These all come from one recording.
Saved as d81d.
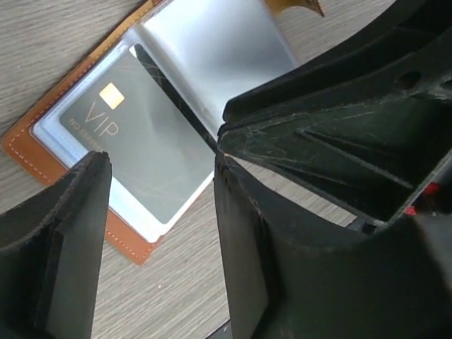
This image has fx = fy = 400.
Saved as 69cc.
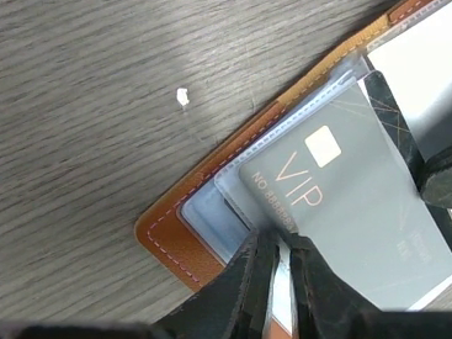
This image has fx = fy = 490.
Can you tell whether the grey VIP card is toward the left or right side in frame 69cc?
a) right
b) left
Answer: a
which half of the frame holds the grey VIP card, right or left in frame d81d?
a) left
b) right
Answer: a
